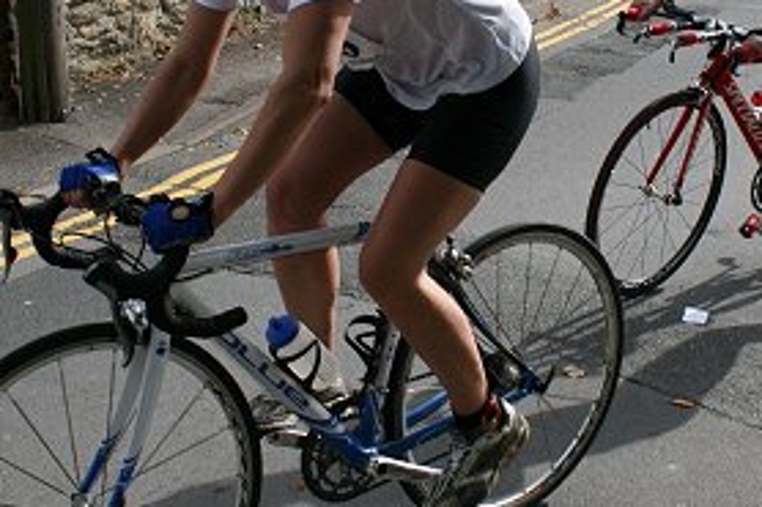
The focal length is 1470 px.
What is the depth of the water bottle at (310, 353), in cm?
356.6
